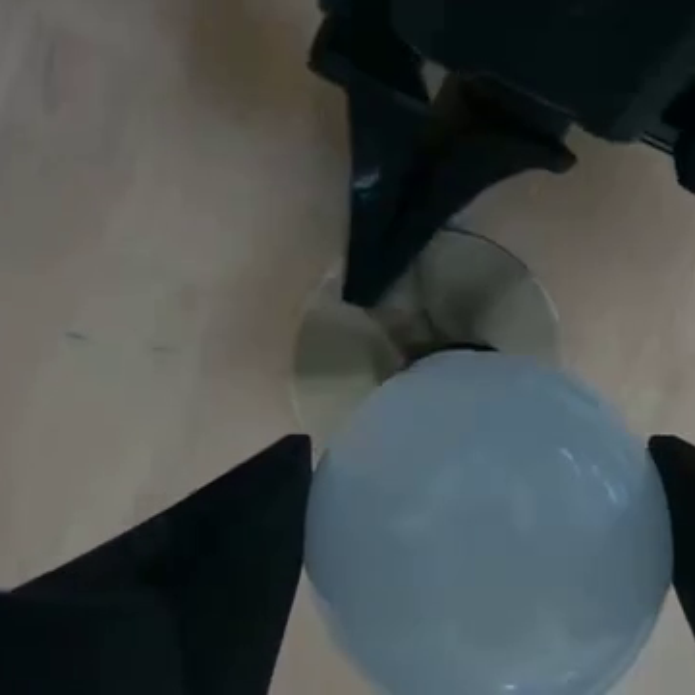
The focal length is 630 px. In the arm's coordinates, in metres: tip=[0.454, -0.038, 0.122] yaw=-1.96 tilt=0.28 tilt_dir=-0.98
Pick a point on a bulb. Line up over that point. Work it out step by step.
Bulb: at (481, 522)
Spot straight below the gripper: (475, 457)
Error right in the image ≈ -0.004 m
Error up in the image ≈ -0.004 m
Image right, in the arm's axes = (cos(yaw), sin(yaw)) = (cos(-1.96), sin(-1.96)) = (-0.379, -0.925)
Image up, in the arm's axes = (-sin(yaw), cos(yaw)) = (0.925, -0.379)
Move = error right × image right + error up × image up = -0.004 × (-0.379, -0.925) + (-0.004) × (0.925, -0.379) = (-0.002, 0.005) m
Goal = tip + move = (0.454, -0.038) + (-0.002, 0.005) = (0.452, -0.033) m
Distance to move = √((-0.002)² + 0.005²) = 0.005 m
Lined up before the move (within 0.02 m)? 0.005 < 0.02, so yes
